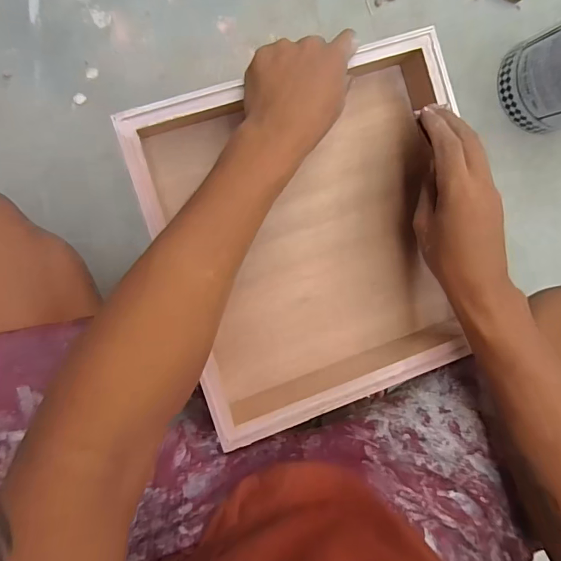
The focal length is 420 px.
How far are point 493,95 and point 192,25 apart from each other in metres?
0.50

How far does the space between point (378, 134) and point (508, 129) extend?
39.8cm

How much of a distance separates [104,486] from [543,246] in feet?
2.48

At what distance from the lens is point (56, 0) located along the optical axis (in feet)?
1.75

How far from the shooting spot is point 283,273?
44.4cm

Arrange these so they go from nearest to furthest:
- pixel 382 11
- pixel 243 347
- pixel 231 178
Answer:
pixel 231 178 → pixel 243 347 → pixel 382 11

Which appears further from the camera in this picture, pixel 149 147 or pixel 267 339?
pixel 267 339

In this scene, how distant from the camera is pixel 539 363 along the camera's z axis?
0.35 meters

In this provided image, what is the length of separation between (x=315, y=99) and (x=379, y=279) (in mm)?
219

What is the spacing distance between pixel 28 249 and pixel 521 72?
723mm

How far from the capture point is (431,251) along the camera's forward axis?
1.232ft

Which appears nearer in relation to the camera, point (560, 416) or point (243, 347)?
point (560, 416)

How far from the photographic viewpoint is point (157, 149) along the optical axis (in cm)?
39.1

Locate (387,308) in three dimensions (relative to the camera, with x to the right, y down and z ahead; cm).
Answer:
(11.6, 2.8, 48.1)

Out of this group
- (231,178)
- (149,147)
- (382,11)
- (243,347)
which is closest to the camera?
(231,178)

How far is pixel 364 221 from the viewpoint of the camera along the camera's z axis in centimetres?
45.4

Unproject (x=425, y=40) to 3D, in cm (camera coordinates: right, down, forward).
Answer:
(13.7, -22.7, 37.9)

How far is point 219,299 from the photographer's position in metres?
0.29

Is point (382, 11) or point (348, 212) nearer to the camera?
point (348, 212)

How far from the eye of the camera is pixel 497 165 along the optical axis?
0.72 metres

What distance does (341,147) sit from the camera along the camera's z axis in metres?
0.43

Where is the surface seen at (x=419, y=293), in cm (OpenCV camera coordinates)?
(15.1, 1.1, 47.6)

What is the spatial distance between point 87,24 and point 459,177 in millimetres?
544
